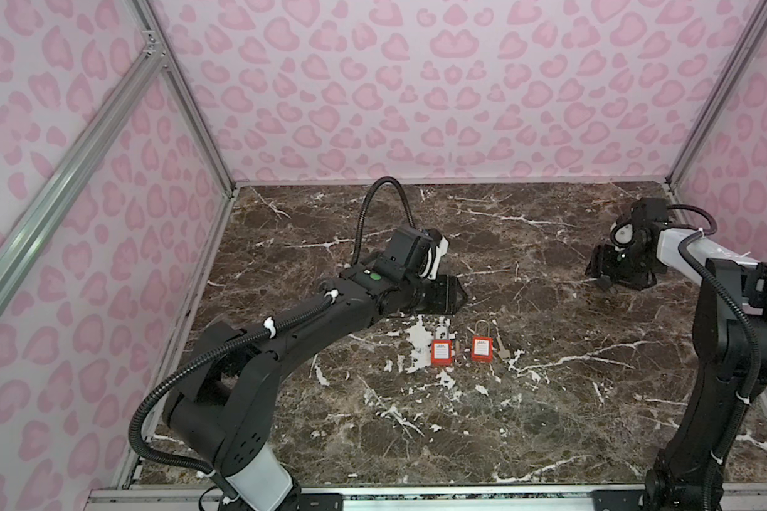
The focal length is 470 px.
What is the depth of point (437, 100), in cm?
108.5
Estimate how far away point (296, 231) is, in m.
1.137
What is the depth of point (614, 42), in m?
0.985
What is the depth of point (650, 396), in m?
0.874
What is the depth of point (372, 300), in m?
0.616
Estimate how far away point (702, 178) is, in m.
1.173
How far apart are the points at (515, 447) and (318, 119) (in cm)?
81.9
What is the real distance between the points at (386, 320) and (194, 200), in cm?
56.2
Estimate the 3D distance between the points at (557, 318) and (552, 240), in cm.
20.7
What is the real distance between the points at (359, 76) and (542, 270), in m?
0.591
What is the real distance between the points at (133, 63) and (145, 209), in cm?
28.0
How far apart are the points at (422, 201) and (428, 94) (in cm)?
26.7
